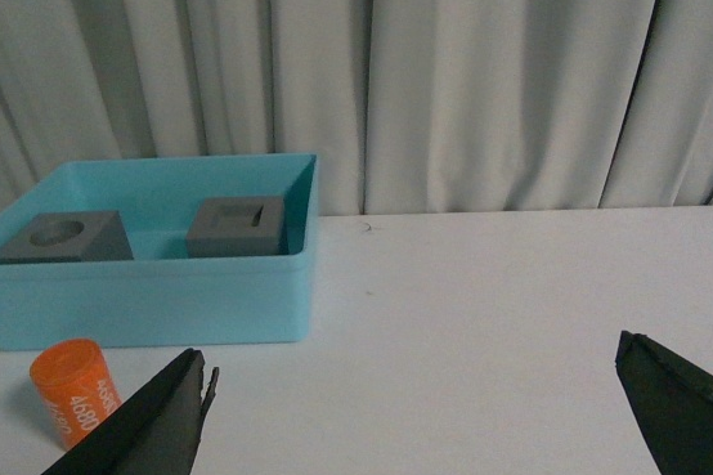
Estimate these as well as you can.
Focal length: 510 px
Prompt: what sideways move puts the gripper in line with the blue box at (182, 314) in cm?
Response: left by 16.1 centimeters

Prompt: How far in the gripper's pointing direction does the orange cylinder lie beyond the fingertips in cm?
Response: ~17.8 centimeters

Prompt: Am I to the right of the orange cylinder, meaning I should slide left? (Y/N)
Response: Y

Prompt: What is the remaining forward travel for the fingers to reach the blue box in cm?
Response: ~29.0 centimeters

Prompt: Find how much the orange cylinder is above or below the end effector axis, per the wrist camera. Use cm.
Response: down by 18.5 centimeters

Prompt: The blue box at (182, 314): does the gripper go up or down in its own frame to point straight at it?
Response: down

